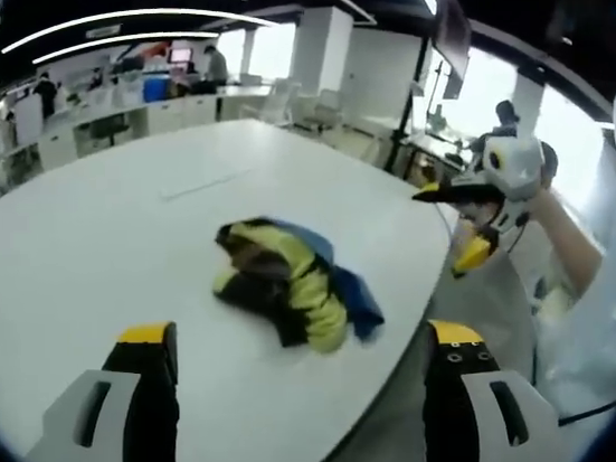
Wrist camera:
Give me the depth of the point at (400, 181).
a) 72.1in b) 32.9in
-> b
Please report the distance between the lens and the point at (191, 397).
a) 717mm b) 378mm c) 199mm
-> c
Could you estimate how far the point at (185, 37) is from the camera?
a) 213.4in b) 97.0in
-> a
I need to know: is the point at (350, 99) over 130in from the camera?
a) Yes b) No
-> a
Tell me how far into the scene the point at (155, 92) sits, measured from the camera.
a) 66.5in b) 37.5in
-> a
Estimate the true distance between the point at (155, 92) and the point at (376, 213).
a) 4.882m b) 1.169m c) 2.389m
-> c
